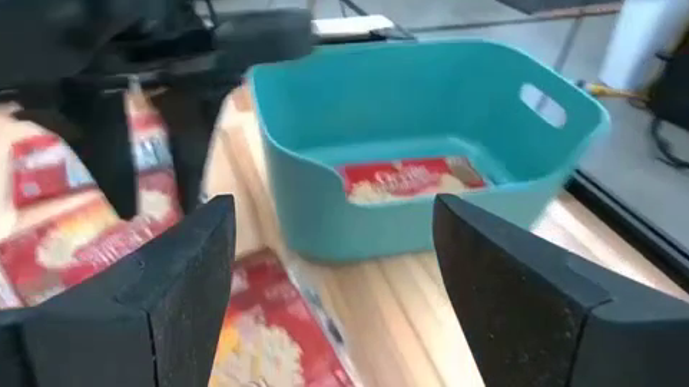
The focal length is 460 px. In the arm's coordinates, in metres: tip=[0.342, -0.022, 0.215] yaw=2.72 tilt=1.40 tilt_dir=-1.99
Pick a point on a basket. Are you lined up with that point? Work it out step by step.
Basket: at (314, 181)
Spot straight below the gripper: below the picture
Gap right in the picture ≈ 0.003 m
Gap up in the picture ≈ 0.176 m
Picture right, in the arm's axes = (cos(yaw), sin(yaw)) = (cos(2.72), sin(2.72)) = (-0.912, 0.409)
Picture up, in the arm's axes = (-sin(yaw), cos(yaw)) = (-0.409, -0.912)
Move = gap right * picture right + gap up * picture up = 0.003 * (-0.912, 0.409) + 0.176 * (-0.409, -0.912) = (-0.075, -0.159) m
Goal = tip + move = (0.342, -0.022) + (-0.075, -0.159) = (0.267, -0.181) m
Distance to move = sqrt((-0.075)^2 + (-0.159)^2) = 0.176 m
Lined up (within 0.02 m)? 0.176 >= 0.02, so no
